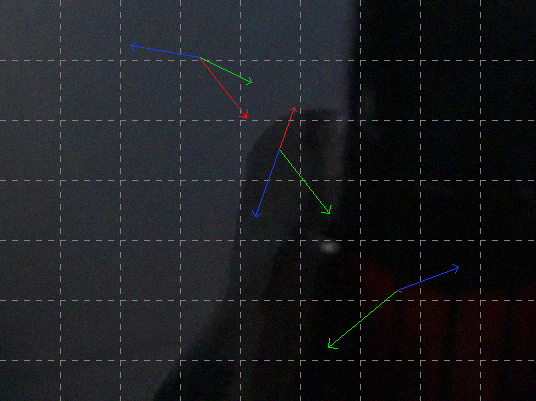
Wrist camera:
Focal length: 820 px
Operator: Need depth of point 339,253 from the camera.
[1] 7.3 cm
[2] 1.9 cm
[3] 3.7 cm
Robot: [1] 7.3 cm
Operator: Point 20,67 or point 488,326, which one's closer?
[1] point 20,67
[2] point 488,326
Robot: [2] point 488,326
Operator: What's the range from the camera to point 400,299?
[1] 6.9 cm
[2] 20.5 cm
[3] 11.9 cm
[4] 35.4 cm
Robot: [1] 6.9 cm
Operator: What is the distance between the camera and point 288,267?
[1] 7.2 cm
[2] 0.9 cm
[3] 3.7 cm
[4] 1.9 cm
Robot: [1] 7.2 cm
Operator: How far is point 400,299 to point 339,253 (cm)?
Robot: 0.7 cm
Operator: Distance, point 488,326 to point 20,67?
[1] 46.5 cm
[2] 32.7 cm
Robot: [1] 46.5 cm
